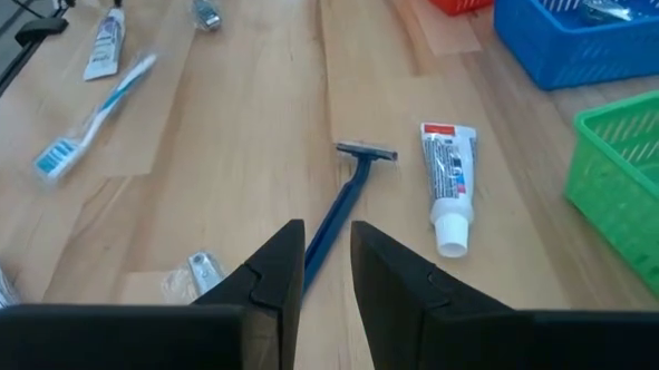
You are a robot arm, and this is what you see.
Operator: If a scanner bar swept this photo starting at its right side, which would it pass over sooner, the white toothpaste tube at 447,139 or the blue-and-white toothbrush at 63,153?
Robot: the white toothpaste tube
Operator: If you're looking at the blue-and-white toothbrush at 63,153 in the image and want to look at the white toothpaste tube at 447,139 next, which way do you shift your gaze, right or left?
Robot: right
